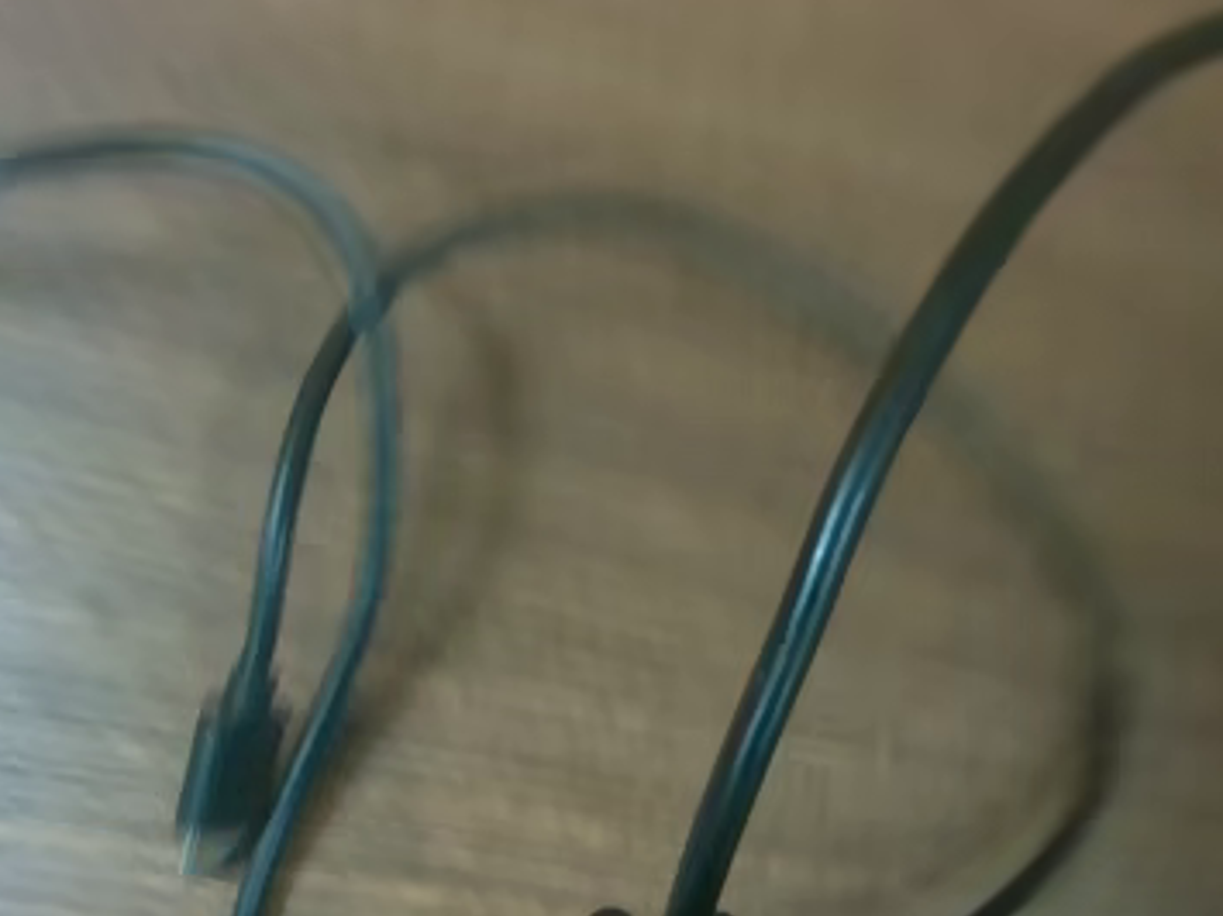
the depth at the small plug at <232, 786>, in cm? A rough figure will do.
about 14 centimetres
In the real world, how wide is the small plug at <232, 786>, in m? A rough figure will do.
about 0.01 metres
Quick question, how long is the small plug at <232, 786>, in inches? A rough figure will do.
about 1 inch
